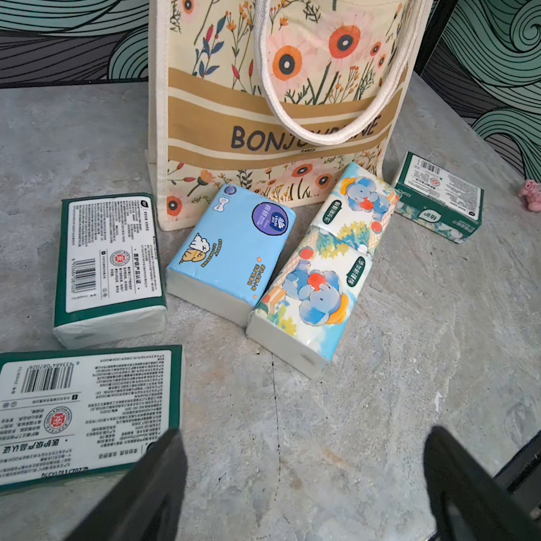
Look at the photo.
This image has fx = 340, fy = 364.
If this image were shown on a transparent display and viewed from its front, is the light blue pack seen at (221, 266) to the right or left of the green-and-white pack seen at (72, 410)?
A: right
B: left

A

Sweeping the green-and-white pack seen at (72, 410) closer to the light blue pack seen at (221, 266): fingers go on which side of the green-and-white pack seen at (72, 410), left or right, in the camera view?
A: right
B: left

B

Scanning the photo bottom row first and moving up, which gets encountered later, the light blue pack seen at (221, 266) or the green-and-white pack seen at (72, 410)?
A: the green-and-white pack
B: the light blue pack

B

